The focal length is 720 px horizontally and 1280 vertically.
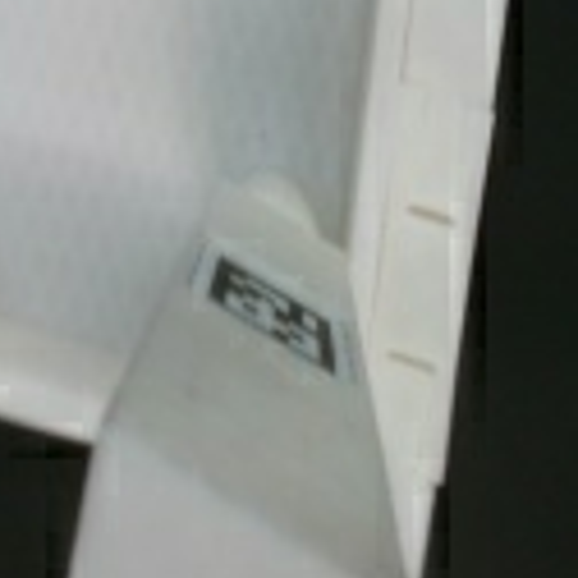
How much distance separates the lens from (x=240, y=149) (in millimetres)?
195

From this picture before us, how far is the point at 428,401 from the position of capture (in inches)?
6.95

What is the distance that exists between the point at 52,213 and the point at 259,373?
11.8 centimetres

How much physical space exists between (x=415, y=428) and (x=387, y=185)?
3.4 cm

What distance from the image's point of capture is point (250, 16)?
191 mm

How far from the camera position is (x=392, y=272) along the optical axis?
0.17m

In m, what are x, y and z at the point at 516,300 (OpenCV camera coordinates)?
(0.063, 0.002, 0.203)

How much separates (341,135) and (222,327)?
0.320 feet

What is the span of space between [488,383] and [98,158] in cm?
11.4

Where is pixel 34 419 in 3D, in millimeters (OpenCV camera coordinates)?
(-62, 18, 175)

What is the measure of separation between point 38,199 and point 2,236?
12 millimetres

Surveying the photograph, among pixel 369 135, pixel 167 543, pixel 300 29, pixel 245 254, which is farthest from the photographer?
pixel 300 29

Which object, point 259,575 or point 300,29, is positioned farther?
point 300,29

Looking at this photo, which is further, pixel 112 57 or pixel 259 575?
pixel 112 57

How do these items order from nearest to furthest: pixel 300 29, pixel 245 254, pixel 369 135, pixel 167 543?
pixel 167 543 < pixel 245 254 < pixel 369 135 < pixel 300 29

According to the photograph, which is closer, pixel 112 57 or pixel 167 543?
pixel 167 543

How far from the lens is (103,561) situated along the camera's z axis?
0.07 m

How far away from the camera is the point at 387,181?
0.17m

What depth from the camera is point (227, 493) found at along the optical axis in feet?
0.23

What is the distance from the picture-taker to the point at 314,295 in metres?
0.14

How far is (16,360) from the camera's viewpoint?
181 millimetres

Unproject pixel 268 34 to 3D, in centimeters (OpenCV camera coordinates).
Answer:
(-0.5, -3.8, 19.1)
